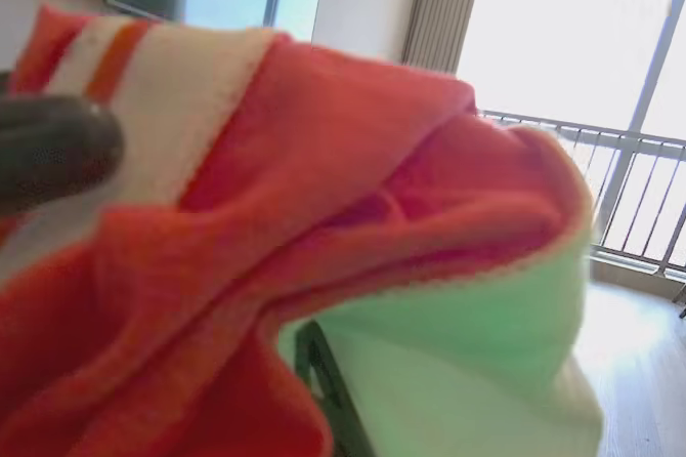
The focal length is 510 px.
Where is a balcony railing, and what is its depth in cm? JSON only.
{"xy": [668, 183], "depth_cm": 291.2}
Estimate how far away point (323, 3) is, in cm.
243.1
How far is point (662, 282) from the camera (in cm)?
286.9
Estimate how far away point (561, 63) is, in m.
3.08
